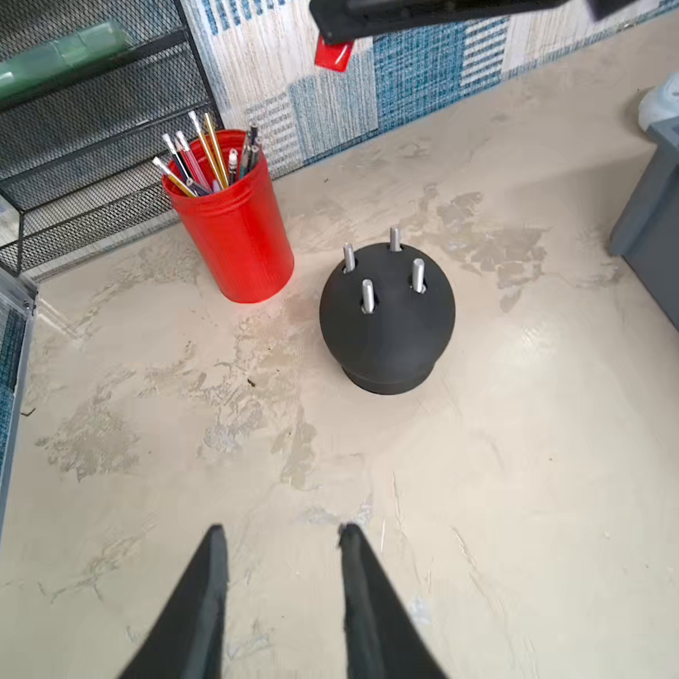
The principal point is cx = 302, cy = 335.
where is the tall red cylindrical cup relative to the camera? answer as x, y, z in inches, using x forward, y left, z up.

[14.8, 2.2, 4.0]

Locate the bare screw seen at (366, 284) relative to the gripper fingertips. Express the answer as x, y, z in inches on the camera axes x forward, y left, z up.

[7.2, -2.3, 3.2]

